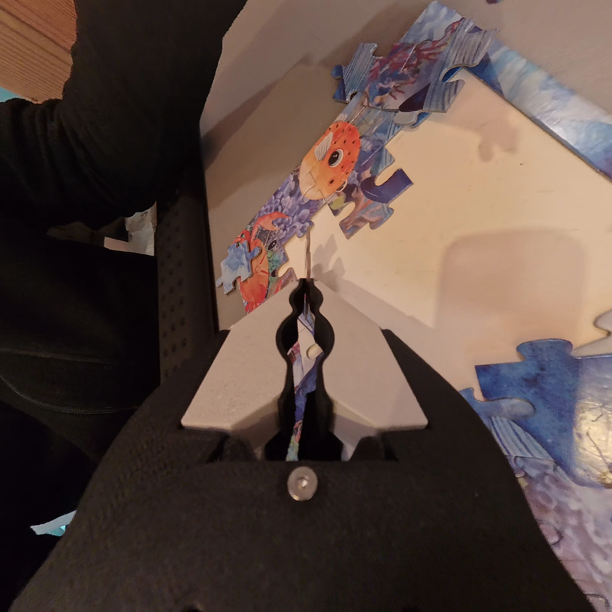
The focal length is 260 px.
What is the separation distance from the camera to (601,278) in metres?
0.09

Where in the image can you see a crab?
(258,271)

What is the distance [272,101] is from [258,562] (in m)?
0.29

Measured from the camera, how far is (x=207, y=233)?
284 mm

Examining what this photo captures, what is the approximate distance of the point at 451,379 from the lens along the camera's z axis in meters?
0.12

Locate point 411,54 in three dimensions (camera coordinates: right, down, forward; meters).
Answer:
(0.060, -0.144, 0.147)

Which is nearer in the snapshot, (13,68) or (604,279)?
(604,279)

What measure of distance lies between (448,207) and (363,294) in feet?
0.20

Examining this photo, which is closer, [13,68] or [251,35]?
[251,35]

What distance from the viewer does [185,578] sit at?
39 millimetres

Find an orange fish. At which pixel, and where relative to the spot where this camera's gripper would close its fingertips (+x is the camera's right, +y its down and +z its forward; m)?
(334, 162), offset (0.019, -0.083, 0.023)

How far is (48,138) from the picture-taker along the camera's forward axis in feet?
0.83

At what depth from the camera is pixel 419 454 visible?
0.06 meters

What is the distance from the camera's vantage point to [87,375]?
0.25 meters

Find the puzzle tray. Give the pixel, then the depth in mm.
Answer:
(463, 231), 121 mm

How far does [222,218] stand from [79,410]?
0.748 ft

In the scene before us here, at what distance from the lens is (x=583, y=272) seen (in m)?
0.09

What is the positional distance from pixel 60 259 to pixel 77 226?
2.13 meters

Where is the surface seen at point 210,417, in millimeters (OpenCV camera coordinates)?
(-24, 28, 65)

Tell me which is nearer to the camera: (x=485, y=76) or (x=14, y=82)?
(x=485, y=76)
